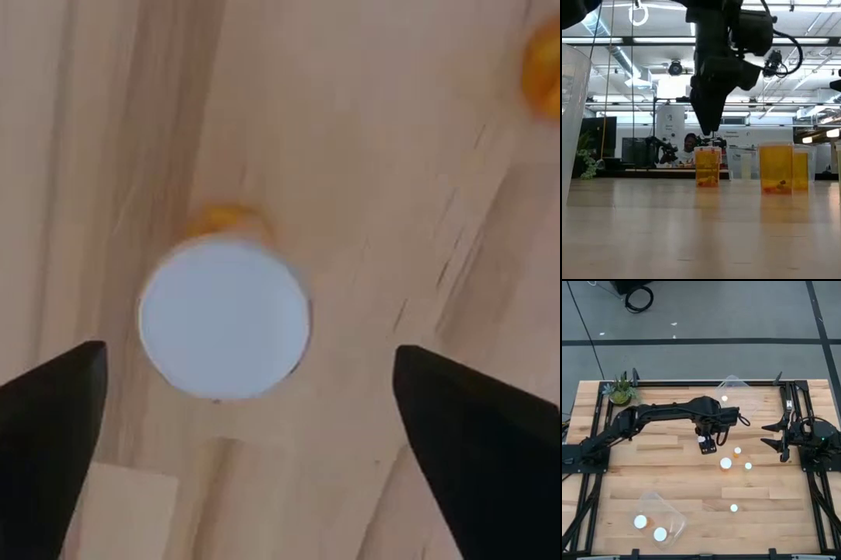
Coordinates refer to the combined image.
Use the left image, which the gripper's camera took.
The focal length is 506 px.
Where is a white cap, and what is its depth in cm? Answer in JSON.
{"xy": [224, 316], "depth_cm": 13.9}
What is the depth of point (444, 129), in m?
0.180
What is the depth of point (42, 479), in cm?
7.5
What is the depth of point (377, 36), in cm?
17.2
